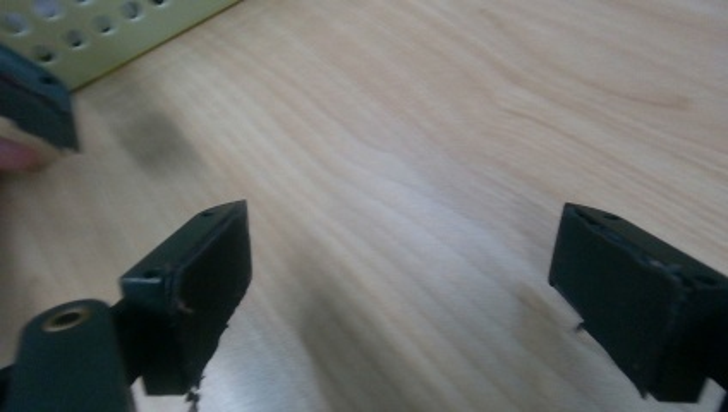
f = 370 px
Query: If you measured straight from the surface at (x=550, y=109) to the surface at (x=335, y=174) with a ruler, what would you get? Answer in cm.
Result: 8.9 cm
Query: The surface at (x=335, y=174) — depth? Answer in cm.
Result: 14.5 cm
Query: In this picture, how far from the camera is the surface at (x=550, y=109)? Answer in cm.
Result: 14.8 cm
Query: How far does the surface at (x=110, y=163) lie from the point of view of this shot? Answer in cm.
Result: 16.5 cm
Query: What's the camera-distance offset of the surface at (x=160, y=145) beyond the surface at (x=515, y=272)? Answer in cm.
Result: 5.1 cm
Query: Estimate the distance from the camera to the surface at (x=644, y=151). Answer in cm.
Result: 13.2 cm
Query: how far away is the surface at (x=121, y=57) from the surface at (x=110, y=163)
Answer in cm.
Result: 7.0 cm
